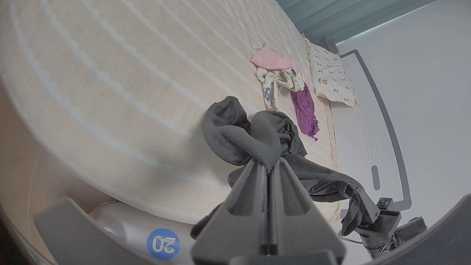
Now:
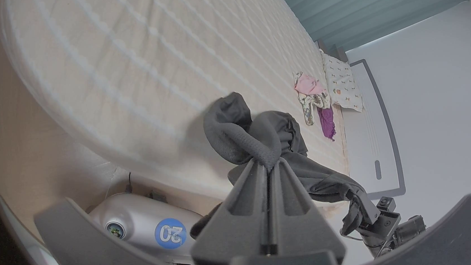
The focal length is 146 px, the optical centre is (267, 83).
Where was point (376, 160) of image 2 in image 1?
[374, 166]
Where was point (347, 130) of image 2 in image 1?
[337, 128]
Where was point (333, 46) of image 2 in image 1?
[322, 38]
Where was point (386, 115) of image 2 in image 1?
[384, 109]
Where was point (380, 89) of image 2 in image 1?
[376, 80]
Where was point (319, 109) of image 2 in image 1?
[292, 95]
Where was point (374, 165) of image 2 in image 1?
[371, 172]
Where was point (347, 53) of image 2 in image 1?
[337, 45]
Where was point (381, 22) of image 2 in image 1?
[374, 10]
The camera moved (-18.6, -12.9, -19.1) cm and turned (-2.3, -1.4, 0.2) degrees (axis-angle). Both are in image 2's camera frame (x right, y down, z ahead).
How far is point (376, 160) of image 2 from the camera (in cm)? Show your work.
Same point in image 1: (374, 166)
Lens distortion: too large to triangulate
Depth ~ 90.2 cm
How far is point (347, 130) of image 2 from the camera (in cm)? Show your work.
Same point in image 1: (337, 128)
Lens distortion: too large to triangulate
Depth ~ 123.1 cm
